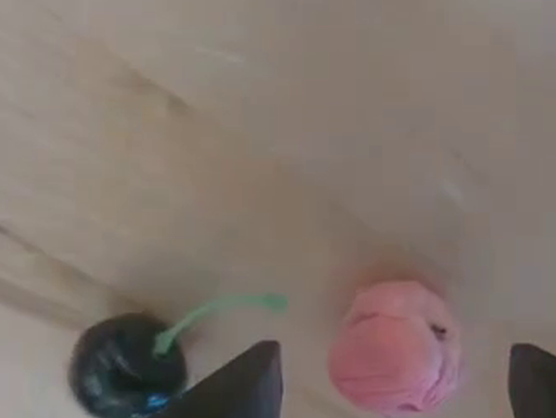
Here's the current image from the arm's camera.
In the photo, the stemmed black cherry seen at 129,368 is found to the left of the gripper.
